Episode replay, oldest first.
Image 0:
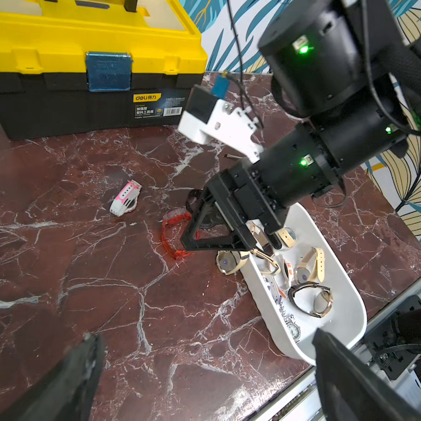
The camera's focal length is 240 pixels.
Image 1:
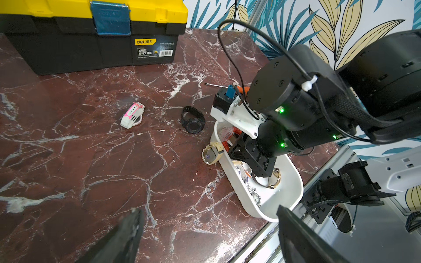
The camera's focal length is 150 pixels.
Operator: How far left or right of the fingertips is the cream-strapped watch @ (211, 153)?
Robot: From here, 0.5 cm to the right.
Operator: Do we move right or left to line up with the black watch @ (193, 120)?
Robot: From what I can see, left.
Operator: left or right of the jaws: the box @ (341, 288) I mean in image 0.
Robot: Should be right.
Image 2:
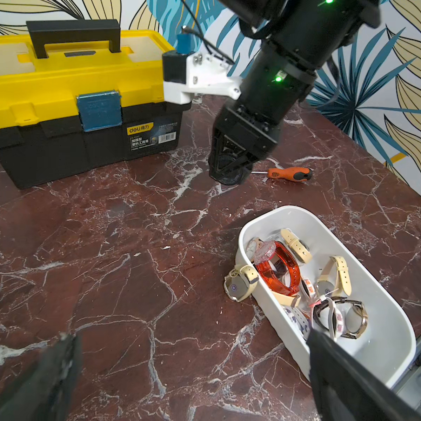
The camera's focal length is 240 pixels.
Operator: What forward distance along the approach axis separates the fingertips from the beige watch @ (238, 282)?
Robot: Looks like 20.5 cm.
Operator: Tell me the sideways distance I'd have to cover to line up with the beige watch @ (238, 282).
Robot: Best guess: 6.7 cm to the right.
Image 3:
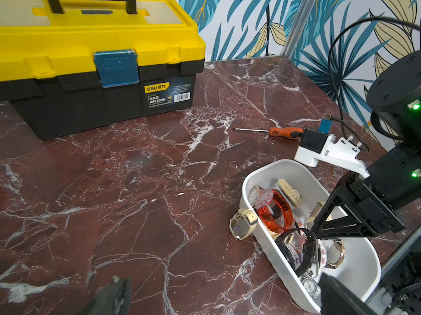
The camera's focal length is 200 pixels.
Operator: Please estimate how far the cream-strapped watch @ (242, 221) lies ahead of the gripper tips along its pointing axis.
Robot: About 19.1 cm along the axis.
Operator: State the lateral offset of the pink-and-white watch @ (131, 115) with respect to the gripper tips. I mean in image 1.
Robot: That's 16.9 cm to the left.
